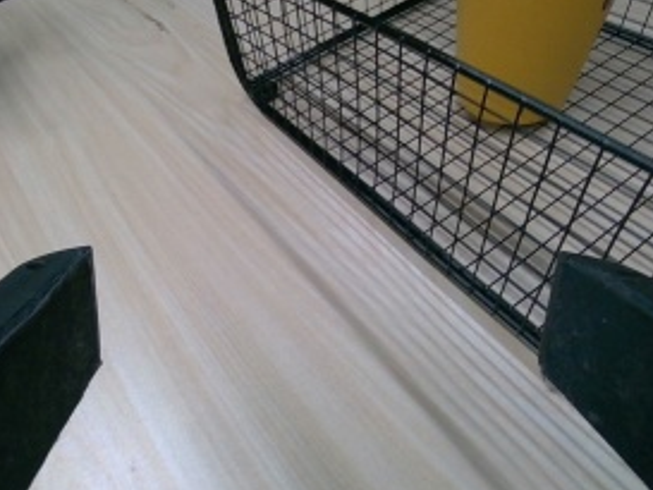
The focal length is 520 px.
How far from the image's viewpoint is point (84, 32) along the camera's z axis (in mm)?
423

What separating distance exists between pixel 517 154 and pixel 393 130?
0.067 meters

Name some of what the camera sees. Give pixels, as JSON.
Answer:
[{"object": "basket wall", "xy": [359, 68]}]

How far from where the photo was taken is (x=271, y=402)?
0.215m

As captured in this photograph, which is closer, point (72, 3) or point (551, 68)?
point (551, 68)

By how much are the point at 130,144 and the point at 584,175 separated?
0.857ft

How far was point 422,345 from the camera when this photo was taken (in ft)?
0.741

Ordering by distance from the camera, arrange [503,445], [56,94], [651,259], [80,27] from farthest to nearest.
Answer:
[80,27] → [56,94] → [651,259] → [503,445]

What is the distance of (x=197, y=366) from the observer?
0.226m

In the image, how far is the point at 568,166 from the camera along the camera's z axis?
0.275 m

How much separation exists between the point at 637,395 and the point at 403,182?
206 millimetres

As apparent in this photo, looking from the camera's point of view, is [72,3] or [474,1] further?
[72,3]

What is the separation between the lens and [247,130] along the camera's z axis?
0.322 meters

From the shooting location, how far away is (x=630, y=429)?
0.274 feet

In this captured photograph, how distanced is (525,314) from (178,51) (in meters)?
0.311

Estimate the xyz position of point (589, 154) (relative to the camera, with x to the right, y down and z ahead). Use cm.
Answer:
(13.2, -4.6, 27.8)

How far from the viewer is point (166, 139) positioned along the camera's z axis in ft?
1.064

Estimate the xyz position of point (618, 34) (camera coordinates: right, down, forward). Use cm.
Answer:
(17.7, -12.9, 33.7)
